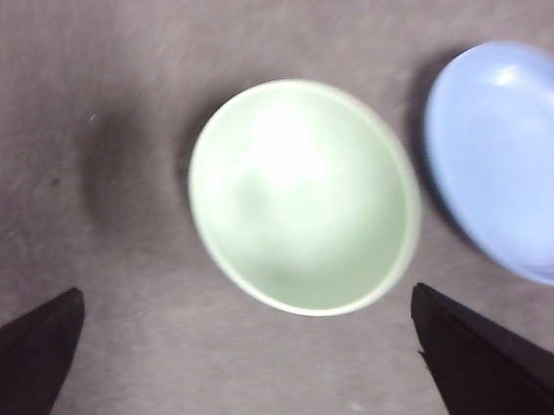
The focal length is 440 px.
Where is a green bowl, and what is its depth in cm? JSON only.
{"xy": [303, 197], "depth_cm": 31.0}
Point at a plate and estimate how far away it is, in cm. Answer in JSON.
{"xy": [495, 157], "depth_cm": 35.9}
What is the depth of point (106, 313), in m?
0.254
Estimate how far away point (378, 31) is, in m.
0.369
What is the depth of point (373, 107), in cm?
34.6
